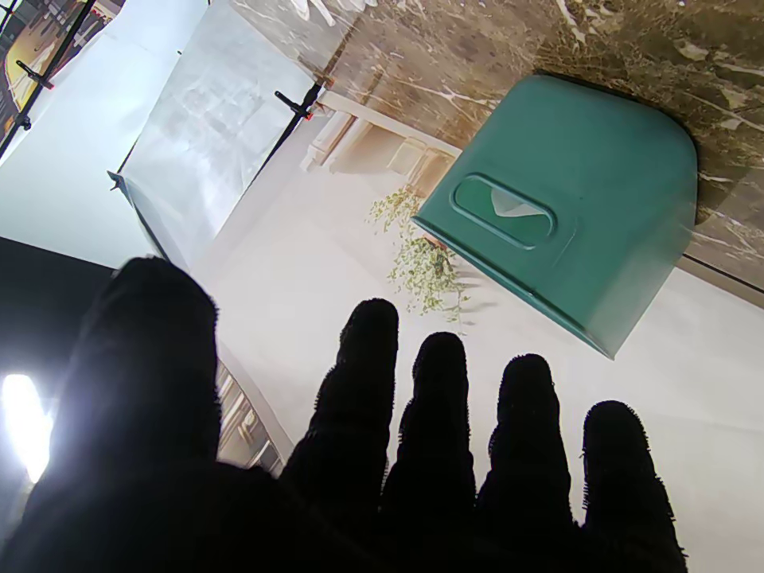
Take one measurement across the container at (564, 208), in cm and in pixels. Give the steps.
True size ≈ 14.6 cm
Edges: (510, 291), (639, 104)
Size in the image = sqrt((639 - 510)^2 + (291 - 104)^2) = 227 px
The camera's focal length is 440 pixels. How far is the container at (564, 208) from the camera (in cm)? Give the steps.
Depth = focal length * true size / size in the image = 440 * 14.6 / 227 = 28.3 cm
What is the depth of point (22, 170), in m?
2.459
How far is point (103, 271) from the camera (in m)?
3.319
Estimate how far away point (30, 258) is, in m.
3.089
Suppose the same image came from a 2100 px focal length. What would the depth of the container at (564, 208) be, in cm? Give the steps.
Depth = focal length * true size / size in the image = 2100 * 14.6 / 227 = 135.1 cm
